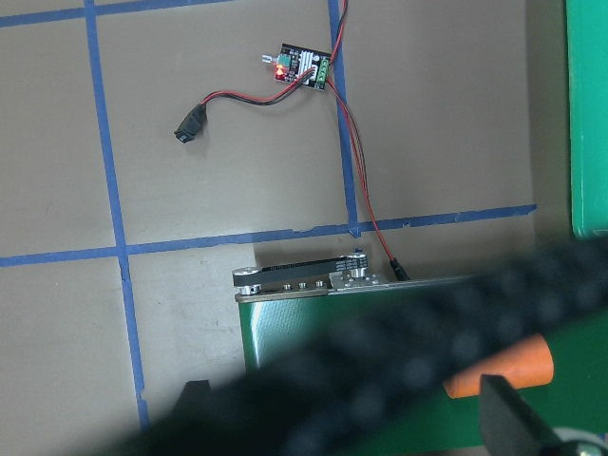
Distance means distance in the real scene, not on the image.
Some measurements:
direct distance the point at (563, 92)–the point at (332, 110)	229 millimeters.
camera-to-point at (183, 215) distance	448 millimeters.
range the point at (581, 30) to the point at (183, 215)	431 millimeters.
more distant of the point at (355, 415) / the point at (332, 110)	The point at (332, 110).
